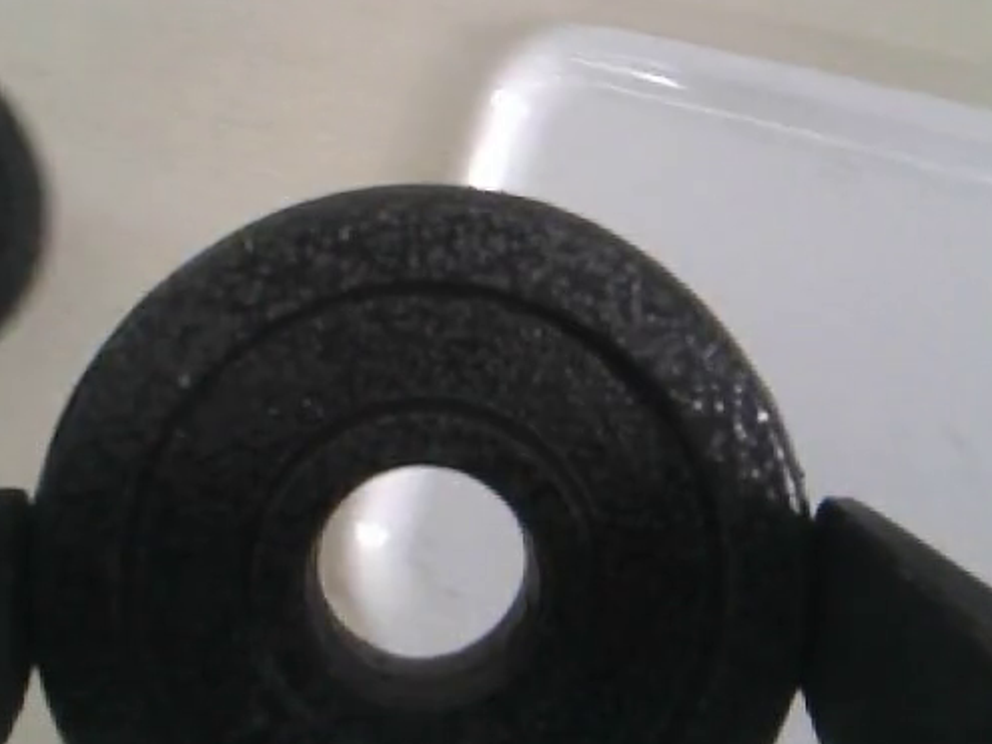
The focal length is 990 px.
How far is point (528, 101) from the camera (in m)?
0.314
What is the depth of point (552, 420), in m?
0.112
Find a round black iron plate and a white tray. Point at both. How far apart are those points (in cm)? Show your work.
Round black iron plate: pixel (371, 331), depth ≈ 11.1 cm
White tray: pixel (880, 239), depth ≈ 25.9 cm
Gap across the image ≈ 12.5 cm
Depth gap = 25.9 - 11.1 = 14.8 cm
Total distance = √(gap across the image² + depth gap²) = √(12.5² + 14.8²) = 19.4 cm
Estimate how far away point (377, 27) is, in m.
0.348
